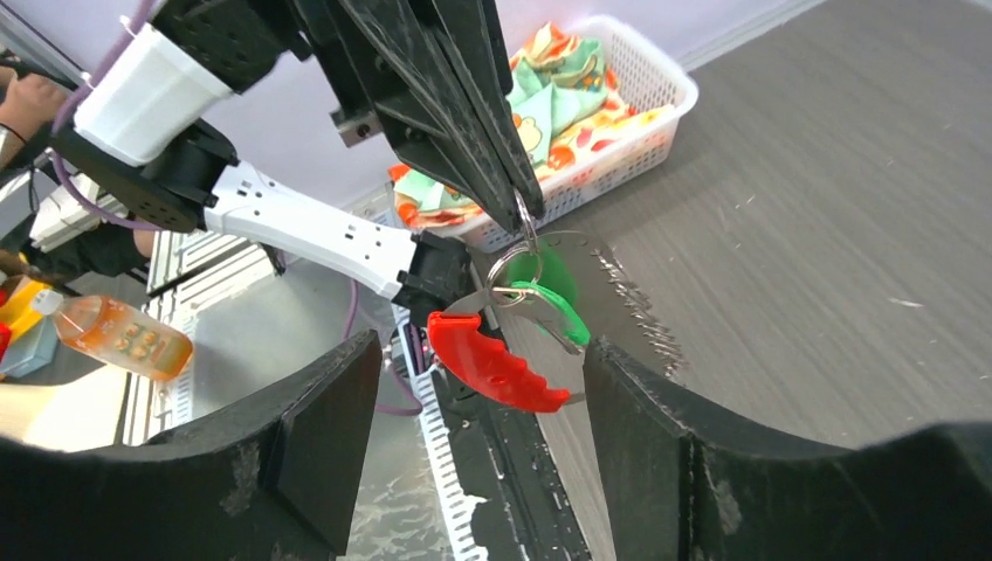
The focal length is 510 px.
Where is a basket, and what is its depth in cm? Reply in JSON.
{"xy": [655, 82], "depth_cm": 63.1}
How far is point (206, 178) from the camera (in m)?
0.453
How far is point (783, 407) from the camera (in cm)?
47.0
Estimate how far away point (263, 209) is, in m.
0.470
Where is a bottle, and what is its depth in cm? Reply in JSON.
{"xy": [115, 333], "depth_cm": 67.1}
